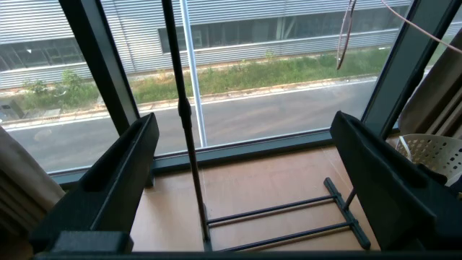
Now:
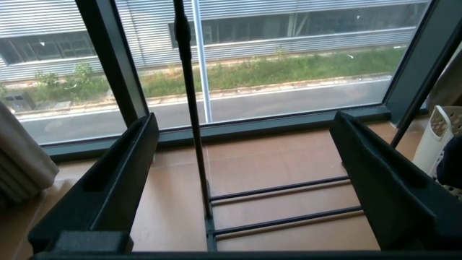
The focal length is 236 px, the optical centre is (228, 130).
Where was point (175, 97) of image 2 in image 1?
[167, 102]
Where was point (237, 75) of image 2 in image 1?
[227, 79]
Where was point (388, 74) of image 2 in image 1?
[374, 75]
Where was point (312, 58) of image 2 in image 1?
[300, 60]
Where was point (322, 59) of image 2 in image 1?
[310, 61]
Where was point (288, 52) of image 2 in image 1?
[277, 55]
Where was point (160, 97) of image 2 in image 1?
[152, 102]
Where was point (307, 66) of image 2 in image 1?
[296, 68]
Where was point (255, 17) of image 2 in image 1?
[244, 22]
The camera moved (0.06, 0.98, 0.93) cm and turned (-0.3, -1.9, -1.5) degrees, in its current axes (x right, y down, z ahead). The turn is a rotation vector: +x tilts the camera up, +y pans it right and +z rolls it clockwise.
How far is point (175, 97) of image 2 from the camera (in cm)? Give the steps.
Match in image 1: (167, 102)
Lens distortion: small
Without the rotation = (167, 102) rotated by (0.3, 1.9, 1.5) degrees = (176, 99)
Shift in y = 99 - 97 = 2 px, too small to triangulate
Depth by eye: about 127.1 cm
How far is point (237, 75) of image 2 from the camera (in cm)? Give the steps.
Match in image 1: (227, 79)
Lens distortion: small
Without the rotation = (227, 79) rotated by (0.3, 1.9, 1.5) degrees = (236, 78)
Shift in y = 78 - 75 = 3 px, too small to triangulate
Depth by eye: about 126.4 cm
